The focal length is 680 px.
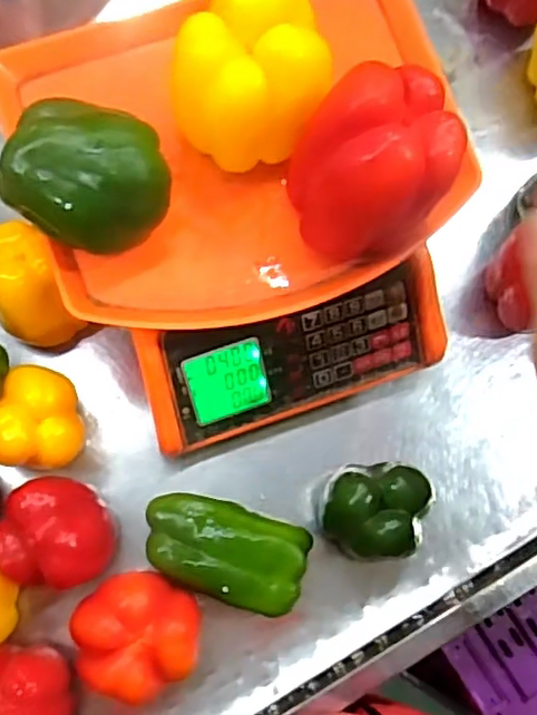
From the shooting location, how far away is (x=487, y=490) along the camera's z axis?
1.826 ft

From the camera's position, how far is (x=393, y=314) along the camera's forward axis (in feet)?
1.71

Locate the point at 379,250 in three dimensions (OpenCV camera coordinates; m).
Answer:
(0.070, -0.066, 0.452)

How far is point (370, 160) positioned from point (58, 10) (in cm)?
44.9

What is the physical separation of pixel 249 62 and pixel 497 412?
0.33 m

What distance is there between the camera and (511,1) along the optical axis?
2.081 feet

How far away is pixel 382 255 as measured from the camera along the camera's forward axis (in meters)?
0.46

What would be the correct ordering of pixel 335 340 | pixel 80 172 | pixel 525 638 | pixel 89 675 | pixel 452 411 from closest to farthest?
pixel 80 172
pixel 89 675
pixel 335 340
pixel 452 411
pixel 525 638

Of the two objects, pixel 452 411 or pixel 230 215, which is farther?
pixel 452 411

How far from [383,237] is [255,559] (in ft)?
0.73

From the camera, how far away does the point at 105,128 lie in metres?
0.39

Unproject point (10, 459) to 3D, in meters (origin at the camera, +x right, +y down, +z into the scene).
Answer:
(-0.175, 0.069, 0.445)

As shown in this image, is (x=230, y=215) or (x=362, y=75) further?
(x=230, y=215)

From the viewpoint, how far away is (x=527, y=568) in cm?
50.3

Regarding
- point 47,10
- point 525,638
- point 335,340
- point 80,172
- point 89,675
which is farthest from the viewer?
point 525,638

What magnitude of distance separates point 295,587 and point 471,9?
0.52 metres

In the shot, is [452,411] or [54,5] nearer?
[452,411]

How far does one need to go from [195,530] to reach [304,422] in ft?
0.46

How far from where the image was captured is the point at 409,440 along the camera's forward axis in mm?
558

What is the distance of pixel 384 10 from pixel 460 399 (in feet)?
0.94

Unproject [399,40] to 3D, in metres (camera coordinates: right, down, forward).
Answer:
(0.088, -0.212, 0.507)

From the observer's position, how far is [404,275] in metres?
0.51

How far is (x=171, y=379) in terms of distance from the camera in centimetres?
48.0
